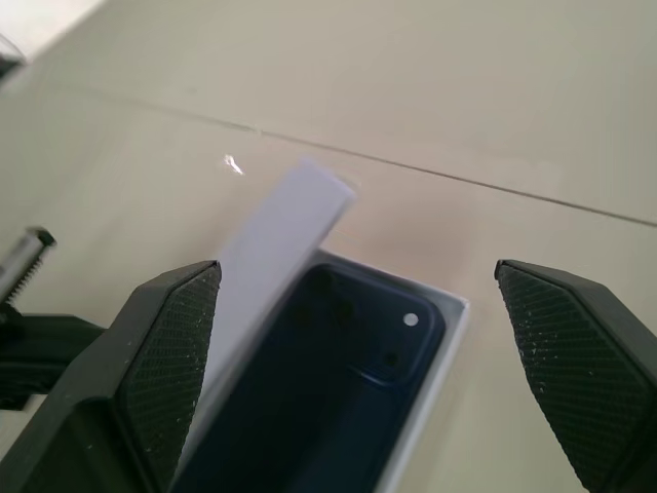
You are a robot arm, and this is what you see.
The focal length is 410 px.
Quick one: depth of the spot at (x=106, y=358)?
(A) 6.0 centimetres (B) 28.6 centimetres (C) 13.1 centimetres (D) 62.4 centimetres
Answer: (A) 6.0 centimetres
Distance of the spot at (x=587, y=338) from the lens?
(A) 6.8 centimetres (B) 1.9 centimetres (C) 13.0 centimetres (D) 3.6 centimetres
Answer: (A) 6.8 centimetres
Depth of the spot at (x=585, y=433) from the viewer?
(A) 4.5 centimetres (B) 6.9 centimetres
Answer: (B) 6.9 centimetres
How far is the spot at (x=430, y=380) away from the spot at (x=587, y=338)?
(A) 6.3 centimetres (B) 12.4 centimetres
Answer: (B) 12.4 centimetres
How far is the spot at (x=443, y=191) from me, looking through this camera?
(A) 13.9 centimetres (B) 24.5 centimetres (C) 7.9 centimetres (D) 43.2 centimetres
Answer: (B) 24.5 centimetres
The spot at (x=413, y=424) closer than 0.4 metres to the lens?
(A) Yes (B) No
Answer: (A) Yes
